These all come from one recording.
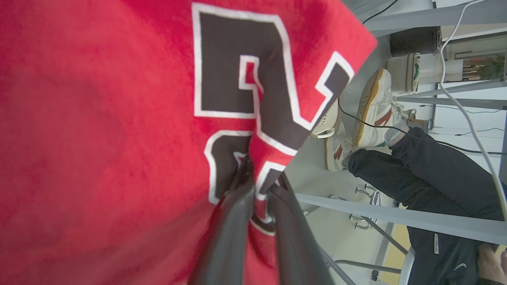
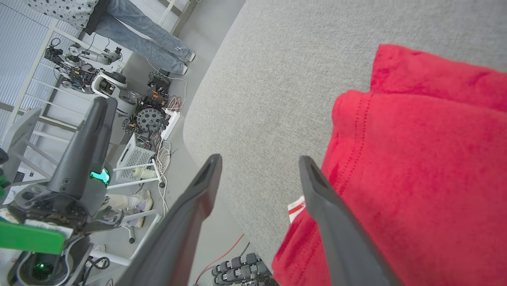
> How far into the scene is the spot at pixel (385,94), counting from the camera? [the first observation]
around 60.5 centimetres
